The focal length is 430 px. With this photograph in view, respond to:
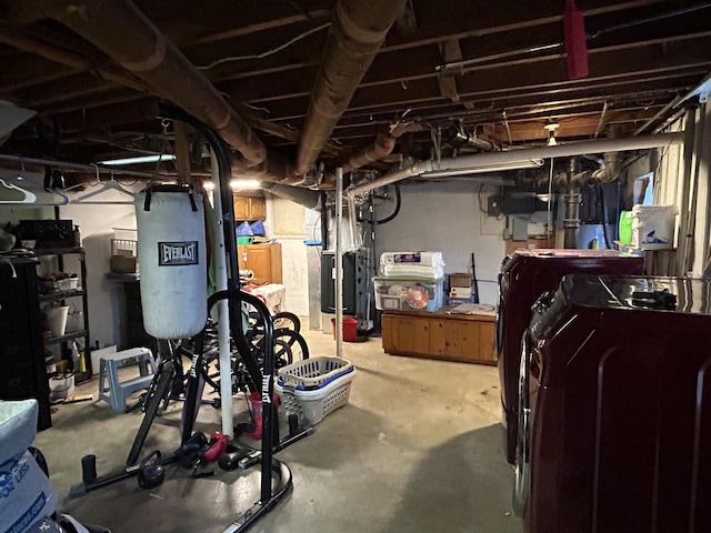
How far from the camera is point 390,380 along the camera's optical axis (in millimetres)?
4234

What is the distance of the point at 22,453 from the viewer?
3.92 feet

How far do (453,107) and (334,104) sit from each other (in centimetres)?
123

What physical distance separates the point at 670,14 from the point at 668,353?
139 cm

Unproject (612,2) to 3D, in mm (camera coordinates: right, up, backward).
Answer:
(919, 943, -1544)

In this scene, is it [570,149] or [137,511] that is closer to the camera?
[137,511]

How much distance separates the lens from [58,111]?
2742 mm

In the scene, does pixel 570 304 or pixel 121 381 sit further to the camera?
pixel 121 381

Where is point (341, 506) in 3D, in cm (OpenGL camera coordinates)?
(-8, -131, -235)

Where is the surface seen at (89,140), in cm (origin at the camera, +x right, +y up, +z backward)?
(-208, 98, -337)

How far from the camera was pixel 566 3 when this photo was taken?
60.6 inches

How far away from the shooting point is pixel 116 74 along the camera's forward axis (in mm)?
1894

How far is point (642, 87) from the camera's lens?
255 cm

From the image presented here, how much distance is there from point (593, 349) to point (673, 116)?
2.77 meters

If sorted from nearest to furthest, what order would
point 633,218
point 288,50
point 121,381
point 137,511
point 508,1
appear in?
point 508,1
point 288,50
point 137,511
point 633,218
point 121,381

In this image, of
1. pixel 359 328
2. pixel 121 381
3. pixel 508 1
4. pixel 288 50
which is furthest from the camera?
pixel 359 328

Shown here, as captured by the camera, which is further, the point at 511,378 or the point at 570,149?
the point at 570,149

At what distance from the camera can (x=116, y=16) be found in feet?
3.78

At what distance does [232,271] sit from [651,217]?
2.67 m

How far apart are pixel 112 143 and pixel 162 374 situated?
181cm

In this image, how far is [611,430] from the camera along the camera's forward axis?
105 centimetres

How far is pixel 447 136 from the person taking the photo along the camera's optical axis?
3281mm

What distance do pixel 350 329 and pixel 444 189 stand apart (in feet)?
7.48
